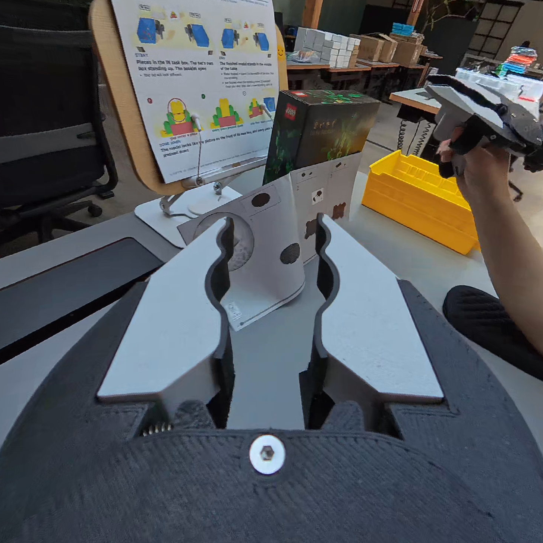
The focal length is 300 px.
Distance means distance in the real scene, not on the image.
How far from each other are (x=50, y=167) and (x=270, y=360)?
1.170m

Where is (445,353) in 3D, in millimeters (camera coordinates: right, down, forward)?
(41, 19, 72)

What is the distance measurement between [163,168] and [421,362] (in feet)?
1.314

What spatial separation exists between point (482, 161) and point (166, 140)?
42.4 centimetres

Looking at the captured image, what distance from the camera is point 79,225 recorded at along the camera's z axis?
1.368 meters

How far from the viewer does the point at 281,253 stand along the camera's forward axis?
45.3 cm

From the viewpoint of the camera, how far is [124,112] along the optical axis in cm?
34.5

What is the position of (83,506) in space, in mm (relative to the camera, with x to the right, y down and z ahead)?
(-28, 34, 49)

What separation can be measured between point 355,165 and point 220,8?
1.095ft

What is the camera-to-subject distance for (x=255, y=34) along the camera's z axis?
1.479ft

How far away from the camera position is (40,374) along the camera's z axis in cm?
34.6

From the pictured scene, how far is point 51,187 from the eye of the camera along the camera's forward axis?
43.37 inches

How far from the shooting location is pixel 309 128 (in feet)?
1.364

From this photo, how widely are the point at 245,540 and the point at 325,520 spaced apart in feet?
0.038

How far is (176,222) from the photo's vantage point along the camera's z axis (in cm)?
57.2

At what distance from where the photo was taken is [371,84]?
4557 millimetres

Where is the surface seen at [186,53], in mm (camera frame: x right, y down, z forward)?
(-112, -293, 375)
